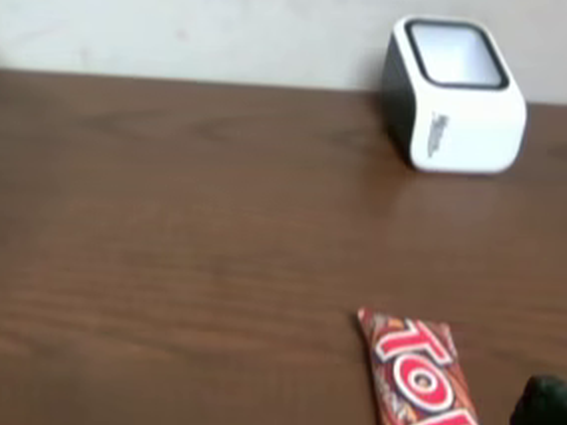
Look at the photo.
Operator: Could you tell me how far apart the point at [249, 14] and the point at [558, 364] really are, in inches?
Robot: 15.1 in
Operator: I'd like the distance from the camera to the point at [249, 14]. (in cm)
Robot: 58.4 cm
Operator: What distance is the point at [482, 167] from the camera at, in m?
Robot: 0.524 m
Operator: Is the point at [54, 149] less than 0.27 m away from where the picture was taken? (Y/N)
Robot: N
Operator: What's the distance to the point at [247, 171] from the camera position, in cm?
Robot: 48.3 cm
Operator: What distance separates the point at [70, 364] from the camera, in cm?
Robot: 30.7 cm
